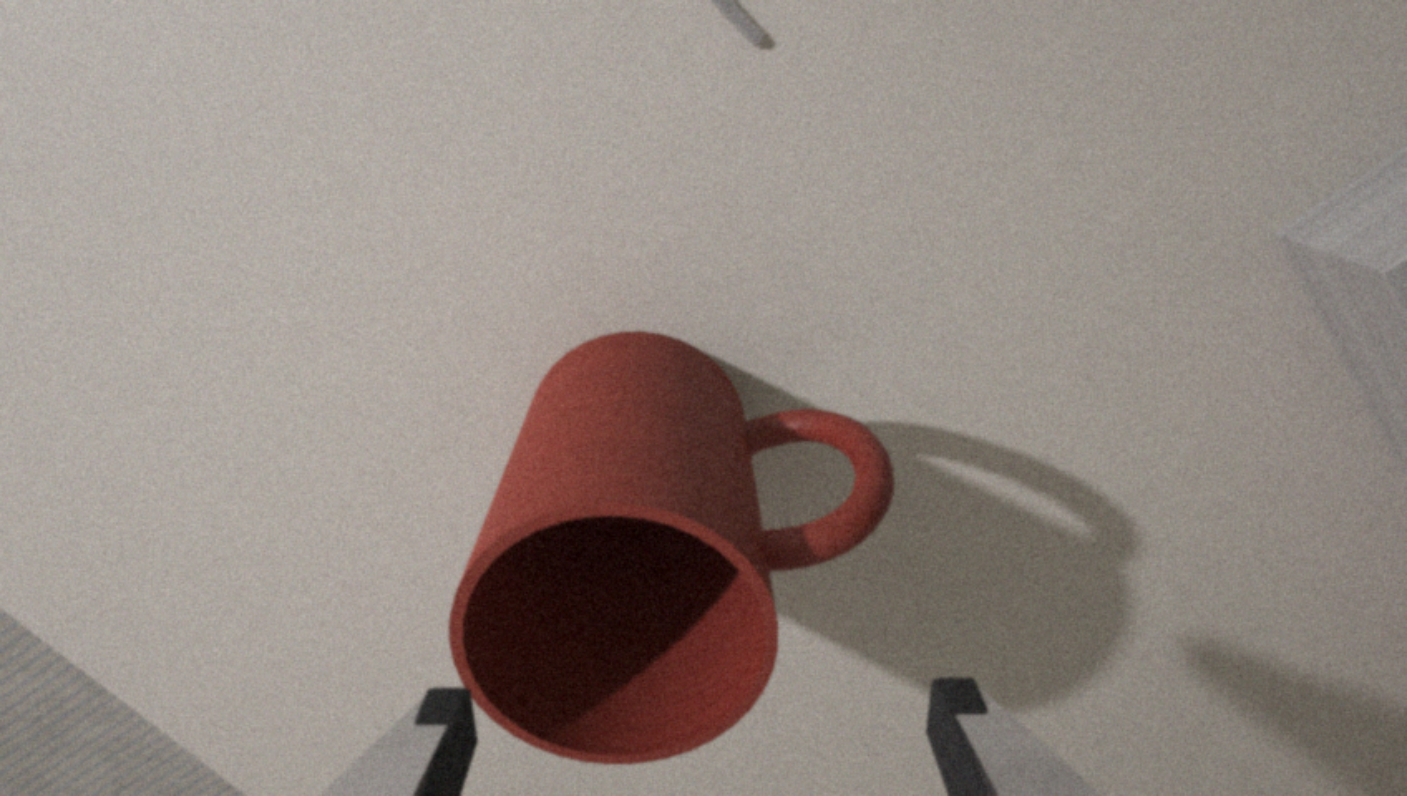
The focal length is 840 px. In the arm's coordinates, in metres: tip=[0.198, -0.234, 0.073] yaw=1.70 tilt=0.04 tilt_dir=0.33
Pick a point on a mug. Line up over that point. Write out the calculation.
Mug: at (639, 592)
Spot straight below the gripper: (691, 340)
Offset right in the image ≈ -0.018 m
Offset up in the image ≈ -0.065 m
Image right, in the arm's axes = (cos(yaw), sin(yaw)) = (cos(1.70), sin(1.70)) = (-0.129, 0.992)
Image up, in the arm's axes = (-sin(yaw), cos(yaw)) = (-0.992, -0.129)
Move = offset right * image right + offset up * image up = -0.018 * (-0.129, 0.992) + (-0.065) * (-0.992, -0.129) = (0.067, -0.009) m
New position = tip + move = (0.198, -0.234) + (0.067, -0.009) = (0.265, -0.243) m
Distance to move = sqrt(0.067^2 + (-0.009)^2) = 0.068 m
Already lined up (within 0.02 m)? 0.068 >= 0.02, so no
